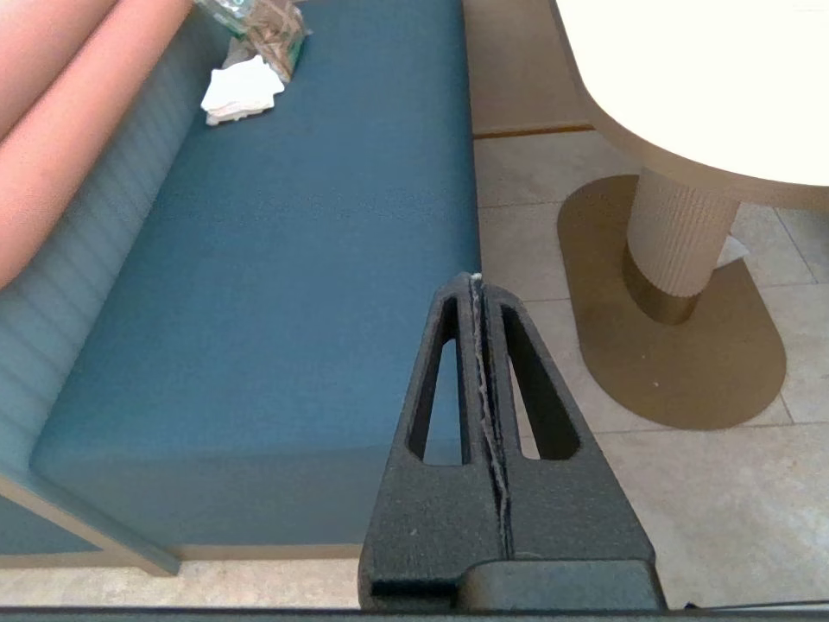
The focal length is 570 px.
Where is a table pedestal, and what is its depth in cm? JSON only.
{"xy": [682, 348], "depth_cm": 113.4}
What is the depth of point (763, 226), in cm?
132.4
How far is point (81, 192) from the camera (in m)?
0.767
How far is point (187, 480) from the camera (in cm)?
66.3
